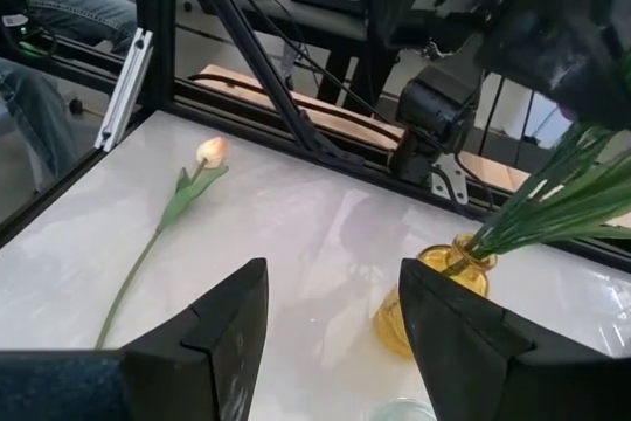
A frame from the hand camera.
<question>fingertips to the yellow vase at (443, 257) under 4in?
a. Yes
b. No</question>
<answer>b.</answer>
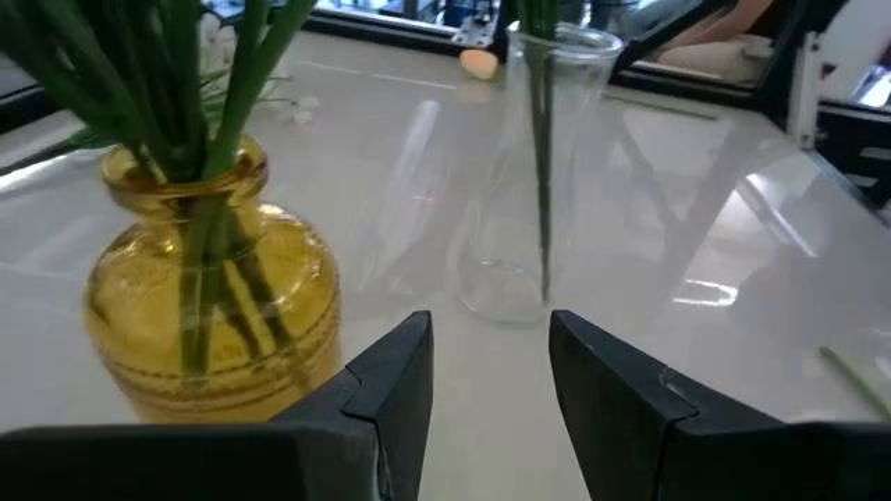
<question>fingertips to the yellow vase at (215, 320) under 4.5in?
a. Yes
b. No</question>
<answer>a.</answer>
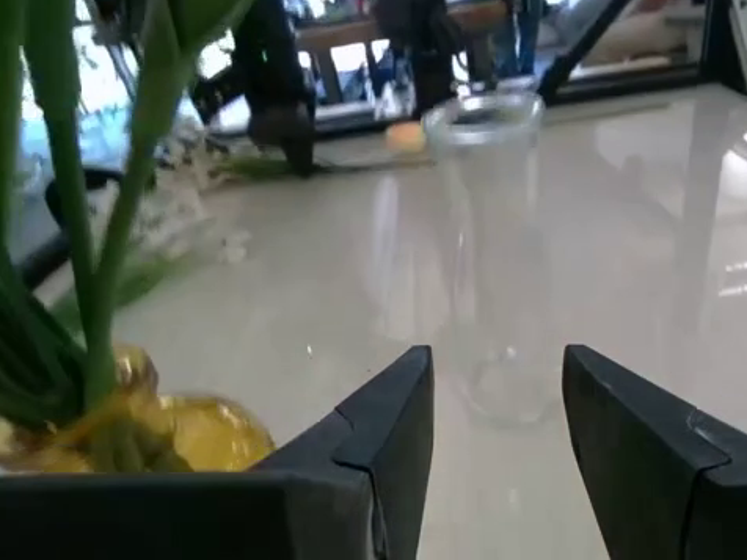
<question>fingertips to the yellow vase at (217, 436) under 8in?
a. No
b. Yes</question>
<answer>b.</answer>
